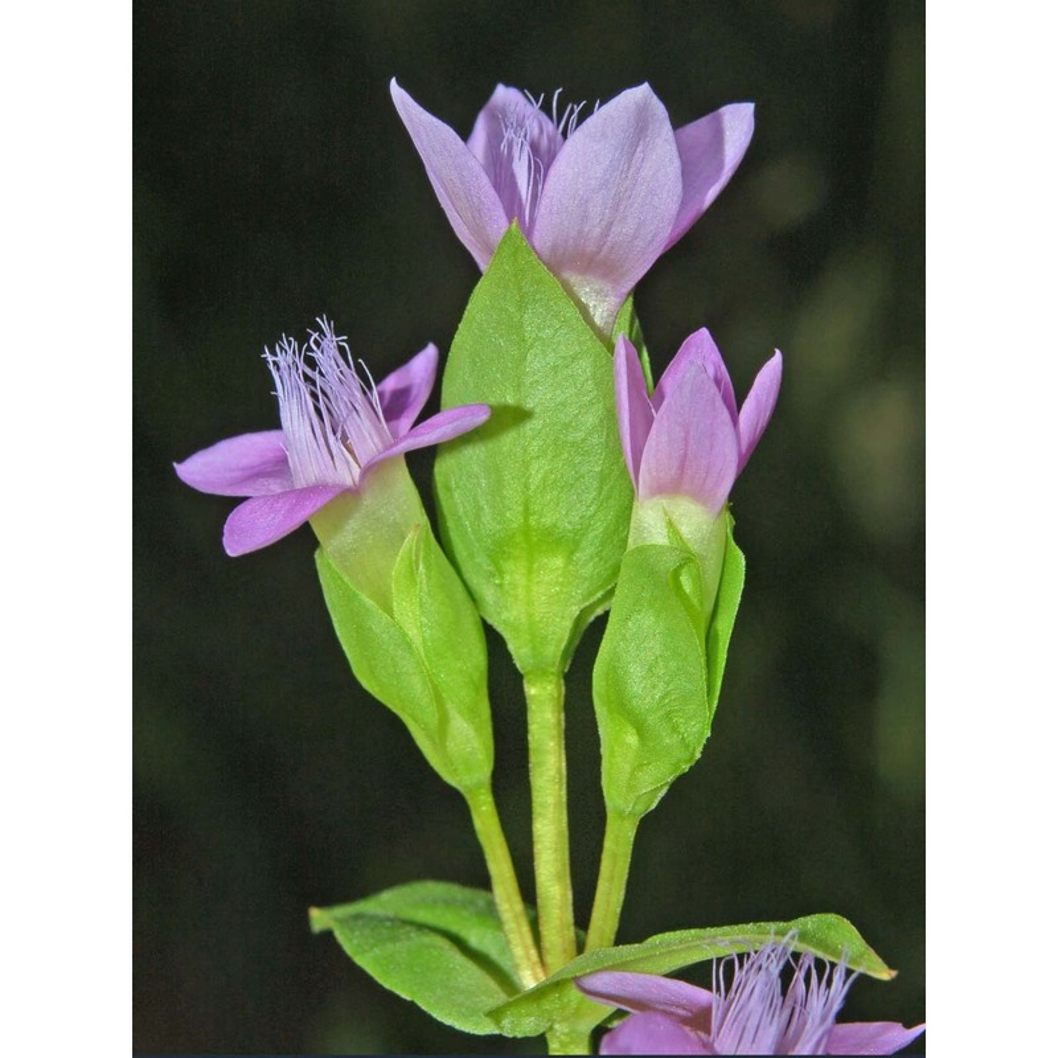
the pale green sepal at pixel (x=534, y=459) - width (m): 0.007
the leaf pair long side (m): 0.023
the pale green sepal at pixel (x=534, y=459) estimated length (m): 0.017
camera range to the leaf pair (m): 0.088
